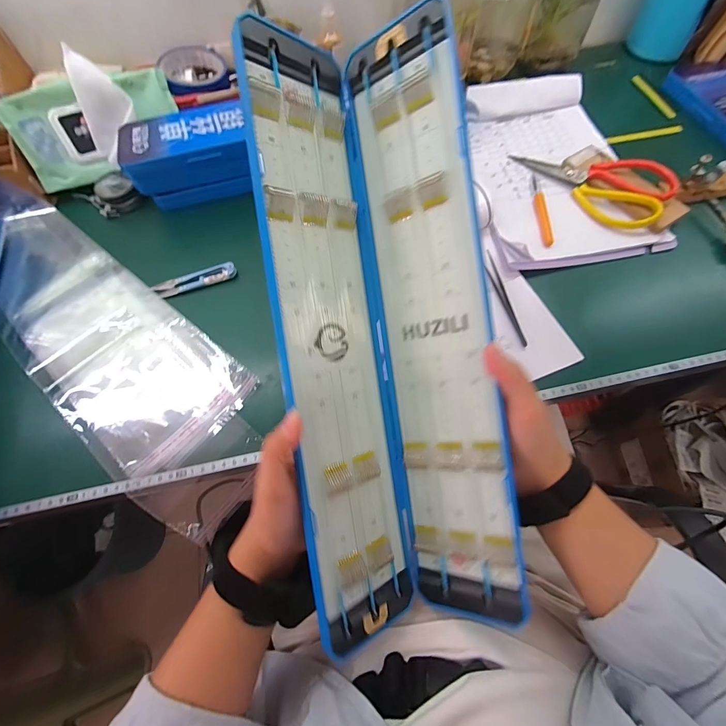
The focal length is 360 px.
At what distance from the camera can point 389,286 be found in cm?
29.4

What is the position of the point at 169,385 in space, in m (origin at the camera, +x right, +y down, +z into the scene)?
(-0.202, 0.024, 0.370)

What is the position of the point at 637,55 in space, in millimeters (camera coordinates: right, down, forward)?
(493, -553, 646)

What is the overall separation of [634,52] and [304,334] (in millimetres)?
851

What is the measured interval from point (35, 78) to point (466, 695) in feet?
2.81

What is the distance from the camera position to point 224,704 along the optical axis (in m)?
0.24

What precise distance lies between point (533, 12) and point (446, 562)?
0.78 m

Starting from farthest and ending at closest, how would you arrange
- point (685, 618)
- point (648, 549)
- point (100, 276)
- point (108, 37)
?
point (108, 37) → point (100, 276) → point (648, 549) → point (685, 618)

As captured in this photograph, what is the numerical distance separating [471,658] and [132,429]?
359 mm

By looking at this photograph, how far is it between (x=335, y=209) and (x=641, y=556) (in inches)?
13.43

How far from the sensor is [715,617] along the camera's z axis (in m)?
0.23

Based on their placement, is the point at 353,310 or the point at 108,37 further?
the point at 108,37

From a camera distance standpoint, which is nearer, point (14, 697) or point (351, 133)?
point (351, 133)

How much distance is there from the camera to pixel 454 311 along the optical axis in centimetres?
26.9

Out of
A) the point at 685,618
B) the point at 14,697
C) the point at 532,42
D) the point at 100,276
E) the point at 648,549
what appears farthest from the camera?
the point at 14,697

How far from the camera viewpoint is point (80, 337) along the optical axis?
15.68 inches

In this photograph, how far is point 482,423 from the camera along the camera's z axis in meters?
0.26

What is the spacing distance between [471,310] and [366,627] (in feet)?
0.82

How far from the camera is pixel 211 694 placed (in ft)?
0.77

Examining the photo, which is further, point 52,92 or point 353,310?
point 52,92

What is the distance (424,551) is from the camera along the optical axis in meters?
0.30

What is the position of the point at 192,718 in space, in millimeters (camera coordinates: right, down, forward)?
(-115, 238, 235)

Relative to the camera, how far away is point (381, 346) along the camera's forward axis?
29.5cm
